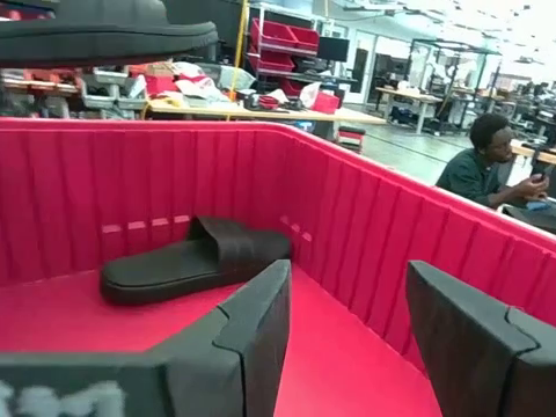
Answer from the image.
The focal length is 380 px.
[request] Is the surface at (x=72, y=152) or the surface at (x=300, y=61) the nearer one?
[reply] The surface at (x=72, y=152)
[request] Could you tell me how far apart the surface at (x=300, y=61) and the surface at (x=470, y=359) really are?
[reply] About 4.72 meters
[request] What's the depth of the surface at (x=495, y=182) in this frame?
[reply] About 2.21 meters
[request] How far does the surface at (x=358, y=17) lie from the point of view of this shot?
[reply] About 5.72 meters
[request] Does the surface at (x=458, y=16) appear closer to the camera than the surface at (x=470, y=359) in this picture?
[reply] Nope
[request] I'd like the distance from the camera to the surface at (x=235, y=162).
[reply] About 0.58 meters
[request] dist the surface at (x=235, y=162) to the surface at (x=358, y=17)?
[reply] About 6.04 meters
[request] what's the real distance the surface at (x=72, y=152) to the surface at (x=458, y=16)
[reply] About 6.55 meters
